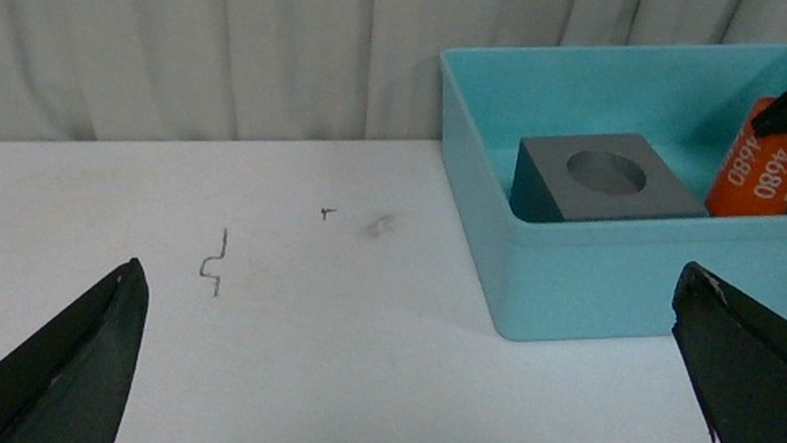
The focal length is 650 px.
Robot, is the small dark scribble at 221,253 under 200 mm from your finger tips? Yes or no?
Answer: no
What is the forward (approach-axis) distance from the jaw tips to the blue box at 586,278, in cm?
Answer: 20.5
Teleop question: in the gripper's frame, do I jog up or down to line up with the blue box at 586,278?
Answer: down
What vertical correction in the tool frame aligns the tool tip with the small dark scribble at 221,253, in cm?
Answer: down: 25.4
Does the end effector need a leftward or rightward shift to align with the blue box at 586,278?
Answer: right
